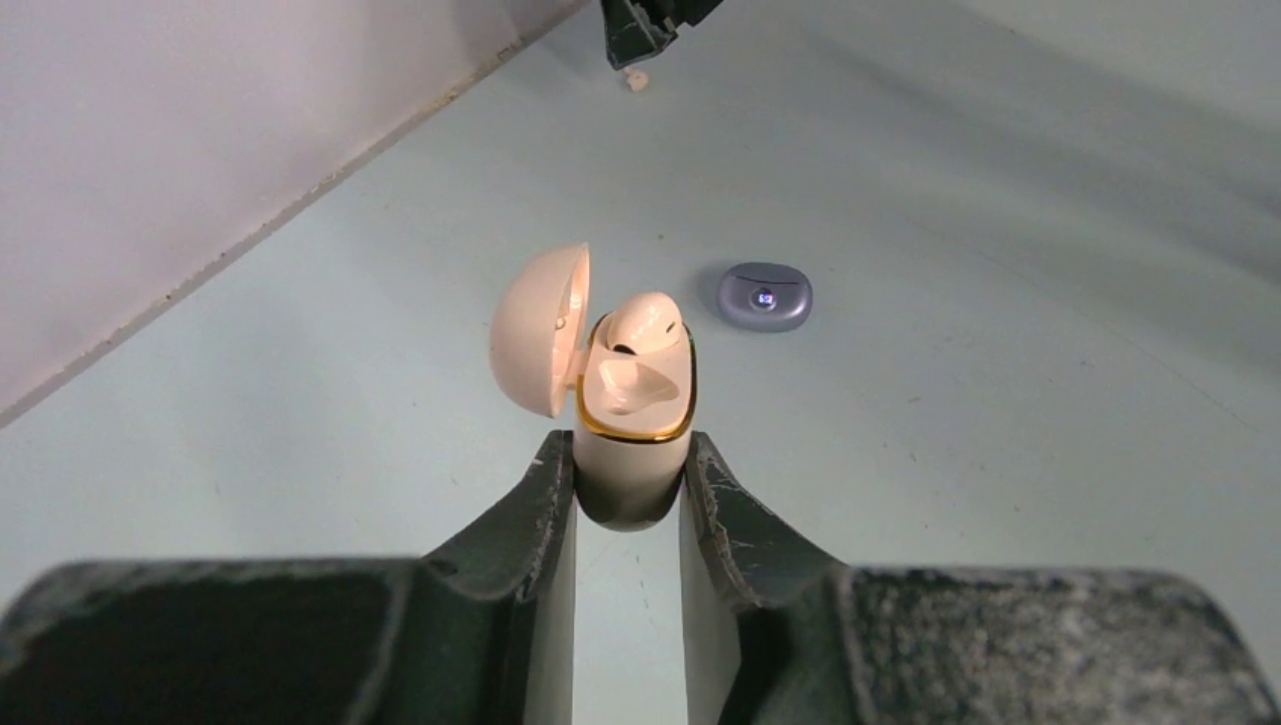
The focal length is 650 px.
(1) Calculate the distance from the cream charging case at (553, 361) to the cream-white earbud at (642, 333). Give it in metres. Digits only.
Solution: 0.02
